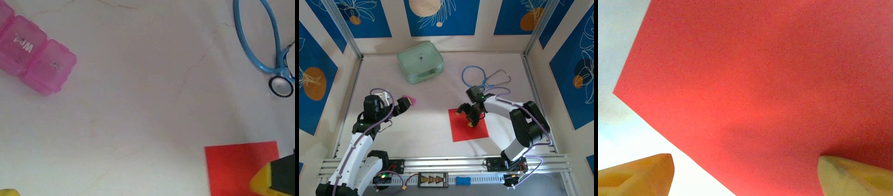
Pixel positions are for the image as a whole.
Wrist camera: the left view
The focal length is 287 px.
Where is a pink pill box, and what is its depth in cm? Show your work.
Pixel: (12, 43)
Edges: (0, 68), (35, 25)
Size in the image = √((35 − 0)² + (68 − 25)²) = 55 px
Physical size ≈ 4.2 cm
Distance = focal length × physical size / size in the image = 287 × 4.2 / 55 = 21.9 cm
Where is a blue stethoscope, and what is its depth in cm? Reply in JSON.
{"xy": [266, 43], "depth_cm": 55.0}
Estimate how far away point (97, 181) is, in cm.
25.3
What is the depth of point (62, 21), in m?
0.265
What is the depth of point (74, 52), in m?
0.265
